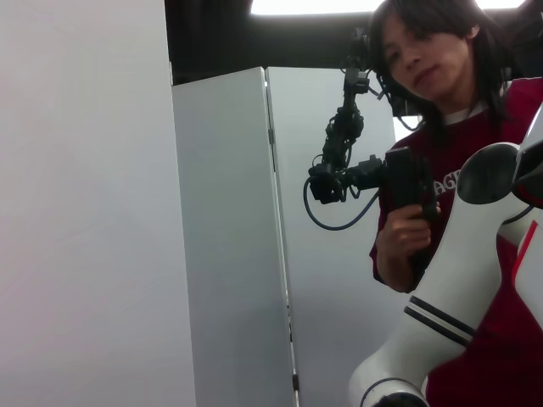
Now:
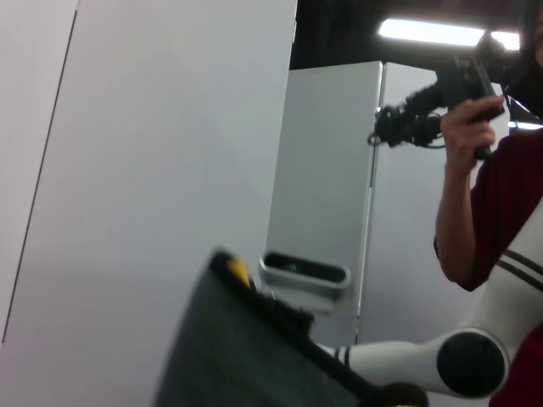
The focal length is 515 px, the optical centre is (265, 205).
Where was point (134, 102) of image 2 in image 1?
[13, 184]
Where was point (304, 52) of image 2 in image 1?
[178, 39]
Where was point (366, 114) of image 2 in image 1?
[257, 122]
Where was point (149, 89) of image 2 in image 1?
[27, 166]
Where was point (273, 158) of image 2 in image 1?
[178, 212]
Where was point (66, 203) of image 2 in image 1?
out of view
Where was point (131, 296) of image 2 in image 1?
[58, 394]
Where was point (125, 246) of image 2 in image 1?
[39, 343]
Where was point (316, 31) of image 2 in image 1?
[188, 17]
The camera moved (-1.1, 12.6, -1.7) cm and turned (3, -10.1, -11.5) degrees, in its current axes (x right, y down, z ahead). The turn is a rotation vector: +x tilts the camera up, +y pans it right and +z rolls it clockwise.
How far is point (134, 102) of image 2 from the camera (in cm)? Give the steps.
Same point in image 1: (13, 184)
Lens distortion: small
Corrected for the turn = (13, 184) rotated by (-3, 10.1, 11.5) degrees = (123, 174)
Parallax in y = 174 - 102 = 72 px
Pixels from centre = 174 - 205 = -31 px
Depth = (focal length × move down - pixels from centre × move ahead) / parallax = (515 × 12.6 - (-31) × (-1.7)) / 72 = (6489 - 52.7) / 72 = 6436.3 / 72 = 89.4 cm
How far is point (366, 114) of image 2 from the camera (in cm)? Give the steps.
Same point in image 1: (257, 122)
Lens distortion: small
Corrected for the turn = (257, 122) rotated by (-3, 10.1, 11.5) degrees = (362, 158)
Parallax in y = 158 - 114 = 44 px
Pixels from centre = 158 - 205 = -47 px
Depth = (focal length × move down - pixels from centre × move ahead) / parallax = (515 × 12.6 - (-47) × (-1.7)) / 44 = (6489 - 79.9) / 44 = 6409.1 / 44 = 145.7 cm
